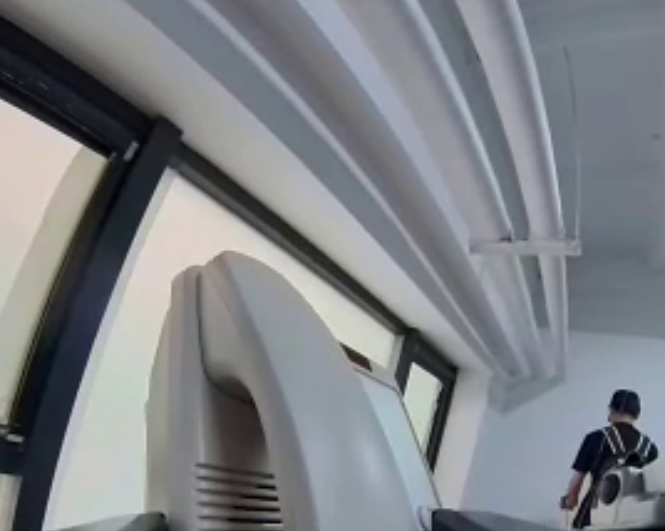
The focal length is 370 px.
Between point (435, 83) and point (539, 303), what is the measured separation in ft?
5.70

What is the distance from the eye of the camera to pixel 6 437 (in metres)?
0.59

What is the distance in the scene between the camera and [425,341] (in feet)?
7.41

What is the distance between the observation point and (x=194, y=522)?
0.07m

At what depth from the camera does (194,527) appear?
0.07 metres

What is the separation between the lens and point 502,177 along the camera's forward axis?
1.26m

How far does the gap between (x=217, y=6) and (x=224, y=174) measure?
47.9cm

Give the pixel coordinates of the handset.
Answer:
(276, 495)

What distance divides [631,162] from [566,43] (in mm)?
1098

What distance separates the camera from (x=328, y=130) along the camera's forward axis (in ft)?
3.51

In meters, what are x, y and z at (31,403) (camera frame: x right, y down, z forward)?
(-0.666, 0.282, 0.639)

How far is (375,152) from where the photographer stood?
48.77 inches

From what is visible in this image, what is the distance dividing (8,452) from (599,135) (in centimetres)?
325.8

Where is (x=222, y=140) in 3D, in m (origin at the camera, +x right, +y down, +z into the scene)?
(-0.286, -0.339, 0.966)

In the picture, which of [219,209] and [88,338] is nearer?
[88,338]

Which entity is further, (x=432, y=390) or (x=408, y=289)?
(x=432, y=390)

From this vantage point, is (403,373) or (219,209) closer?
(219,209)

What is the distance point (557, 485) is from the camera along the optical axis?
2.52 metres
